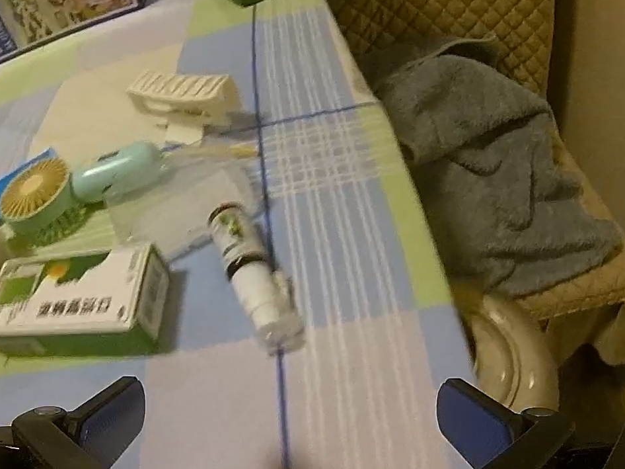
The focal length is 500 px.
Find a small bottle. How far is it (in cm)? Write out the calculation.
Location: (260, 289)
Endpoints: (233, 289), (273, 268)
Size in the image = √((273 - 233)² + (289 - 268)²) = 45 px
Actual size ≈ 2.4 cm
Depth = focal length · actual size / size in the image = 500 · 2.4 / 45 = 26.7 cm
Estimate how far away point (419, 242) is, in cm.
27.7
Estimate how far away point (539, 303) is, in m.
0.574
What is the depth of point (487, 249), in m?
0.568
